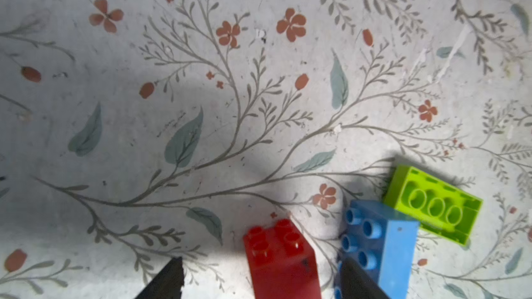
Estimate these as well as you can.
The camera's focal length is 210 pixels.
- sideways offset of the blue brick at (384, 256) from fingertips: 6.3 cm to the right.
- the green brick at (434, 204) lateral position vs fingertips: 11.4 cm to the right.
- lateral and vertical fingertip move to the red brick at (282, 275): 1.0 cm to the right, 0.4 cm down.
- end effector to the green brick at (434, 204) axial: 4.7 cm.
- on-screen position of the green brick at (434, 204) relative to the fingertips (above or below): Above.
